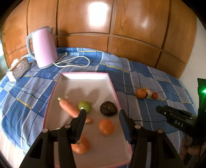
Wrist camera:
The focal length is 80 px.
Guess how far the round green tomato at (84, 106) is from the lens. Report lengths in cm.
Around 18.8 cm.
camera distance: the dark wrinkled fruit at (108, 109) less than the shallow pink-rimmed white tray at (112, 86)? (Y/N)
Y.
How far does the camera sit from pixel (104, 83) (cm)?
Around 29.9 cm.
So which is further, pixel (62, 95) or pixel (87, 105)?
Pixel (62, 95).
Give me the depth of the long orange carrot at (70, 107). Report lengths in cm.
Around 17.8 cm.
